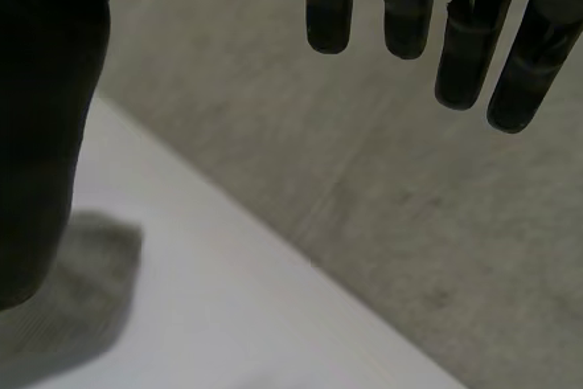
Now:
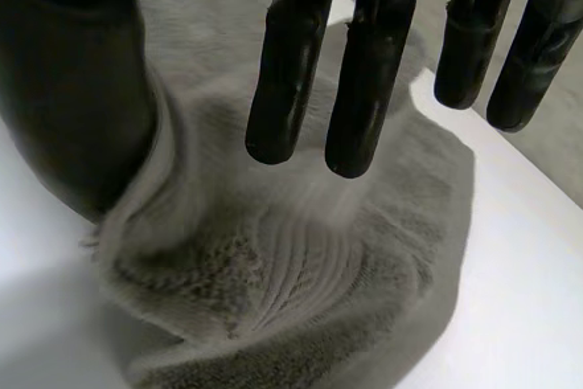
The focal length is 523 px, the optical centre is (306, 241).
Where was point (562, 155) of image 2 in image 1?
[499, 385]
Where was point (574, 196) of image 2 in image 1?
out of view
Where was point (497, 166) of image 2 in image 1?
out of view
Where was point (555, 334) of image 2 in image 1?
out of view
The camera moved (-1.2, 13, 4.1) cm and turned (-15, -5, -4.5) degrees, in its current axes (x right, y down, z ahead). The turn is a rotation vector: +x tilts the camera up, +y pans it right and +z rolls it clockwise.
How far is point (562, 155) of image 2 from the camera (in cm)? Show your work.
Match in image 1: (499, 385)
Lens distortion: small
With the camera's turn undone = (499, 385) rotated by (15, 5, 4.5) degrees = (537, 263)
Parallax in y = 263 - 155 = 108 px
Pixels from centre = 263 - 241 = 22 px
Depth = (focal length · move down - pixels from centre · move ahead) / parallax = (523 · 13 - 22 · 4.1) / 108 = (6799 - 90.2) / 108 = 6708.8 / 108 = 62.1 cm
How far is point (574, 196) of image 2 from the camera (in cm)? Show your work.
Match in image 1: out of view, so can't triangulate
Depth ≈ 61.4 cm
